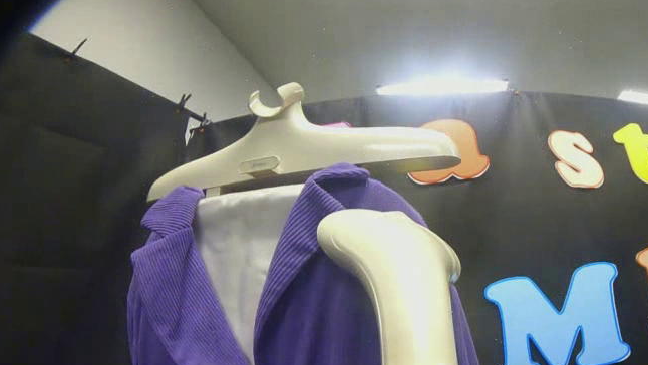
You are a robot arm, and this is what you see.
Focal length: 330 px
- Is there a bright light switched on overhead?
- Yes, there is.
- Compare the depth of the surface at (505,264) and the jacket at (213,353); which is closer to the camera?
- The jacket at (213,353).
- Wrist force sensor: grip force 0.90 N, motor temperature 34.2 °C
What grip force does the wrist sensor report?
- 0.90 N
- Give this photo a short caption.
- Purple jacket on a pale hanger
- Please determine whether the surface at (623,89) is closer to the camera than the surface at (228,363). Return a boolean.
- False
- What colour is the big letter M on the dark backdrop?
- The letter M is blue.
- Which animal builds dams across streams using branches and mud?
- The beaver
